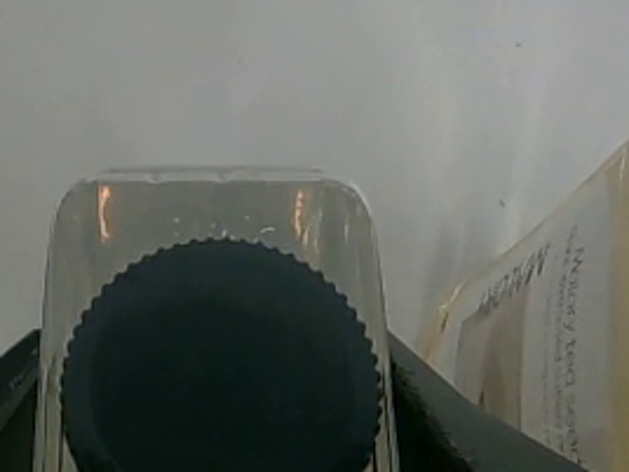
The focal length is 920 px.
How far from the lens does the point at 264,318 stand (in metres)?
0.104

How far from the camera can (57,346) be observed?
0.389 ft

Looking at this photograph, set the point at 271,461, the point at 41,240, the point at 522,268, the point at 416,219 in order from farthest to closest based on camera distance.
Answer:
the point at 416,219, the point at 41,240, the point at 522,268, the point at 271,461

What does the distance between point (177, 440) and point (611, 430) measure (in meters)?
0.082

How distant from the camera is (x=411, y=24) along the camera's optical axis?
1.075ft

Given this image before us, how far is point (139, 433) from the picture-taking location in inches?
3.85

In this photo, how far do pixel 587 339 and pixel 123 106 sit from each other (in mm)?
188

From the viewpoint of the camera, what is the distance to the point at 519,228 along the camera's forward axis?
1.013 feet

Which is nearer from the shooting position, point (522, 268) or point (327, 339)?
point (327, 339)

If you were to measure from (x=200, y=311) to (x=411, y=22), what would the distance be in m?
0.244

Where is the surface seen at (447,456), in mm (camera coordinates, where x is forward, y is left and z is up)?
(96, -13, -23)

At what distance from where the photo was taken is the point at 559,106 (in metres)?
0.326

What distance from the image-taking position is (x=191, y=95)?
1.004 feet

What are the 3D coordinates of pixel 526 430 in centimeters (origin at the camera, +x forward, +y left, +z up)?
(18.1, -4.0, -3.7)

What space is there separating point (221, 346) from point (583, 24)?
27.3cm

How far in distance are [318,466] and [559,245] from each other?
98 mm

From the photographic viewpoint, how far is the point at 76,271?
0.395 ft

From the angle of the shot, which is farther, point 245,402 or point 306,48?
point 306,48

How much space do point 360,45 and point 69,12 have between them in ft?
0.332

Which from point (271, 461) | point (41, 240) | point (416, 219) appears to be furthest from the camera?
point (416, 219)

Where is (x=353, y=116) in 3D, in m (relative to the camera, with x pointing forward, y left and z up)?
(0.313, -0.012, 0.040)

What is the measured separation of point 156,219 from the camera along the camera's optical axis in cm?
12.6
